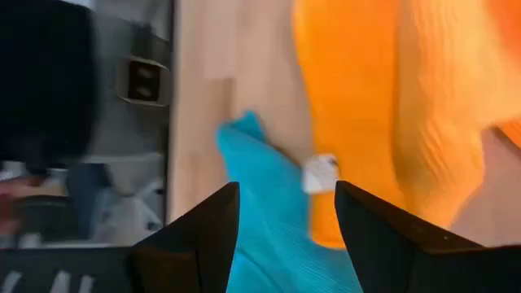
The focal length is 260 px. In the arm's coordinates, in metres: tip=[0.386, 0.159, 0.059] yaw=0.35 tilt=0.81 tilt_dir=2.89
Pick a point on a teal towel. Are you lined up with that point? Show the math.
Teal towel: pixel (281, 264)
Spot straight below the gripper: (349, 184)
Gap right in the image ≈ -0.049 m
Gap up in the image ≈ -0.056 m
Image right, in the arm's axes = (cos(yaw), sin(yaw)) = (cos(0.35), sin(0.35)) = (0.939, 0.343)
Image up, in the arm's axes = (-sin(yaw), cos(yaw)) = (-0.343, 0.939)
Move = gap right * image right + gap up * image up = -0.049 * (0.939, 0.343) + (-0.056) * (-0.343, 0.939) = (-0.027, -0.069) m
New position = tip + move = (0.386, 0.159) + (-0.027, -0.069) = (0.359, 0.090) m
Length of the move = sqrt((-0.027)^2 + (-0.069)^2) = 0.074 m
Lined up (within 0.02 m)? 0.074 >= 0.02, so no
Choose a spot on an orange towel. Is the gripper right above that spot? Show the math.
Orange towel: pixel (393, 80)
Spot straight below the gripper: (349, 184)
Gap right in the image ≈ 0.027 m
Gap up in the image ≈ 0.055 m
Image right, in the arm's axes = (cos(yaw), sin(yaw)) = (cos(0.35), sin(0.35)) = (0.939, 0.343)
Image up, in the arm's axes = (-sin(yaw), cos(yaw)) = (-0.343, 0.939)
Move = gap right * image right + gap up * image up = 0.027 * (0.939, 0.343) + 0.055 * (-0.343, 0.939) = (0.006, 0.061) m
New position = tip + move = (0.386, 0.159) + (0.006, 0.061) = (0.392, 0.220) m
Length of the move = sqrt(0.006^2 + 0.061^2) = 0.061 m
Lined up (within 0.02 m)? 0.061 >= 0.02, so no
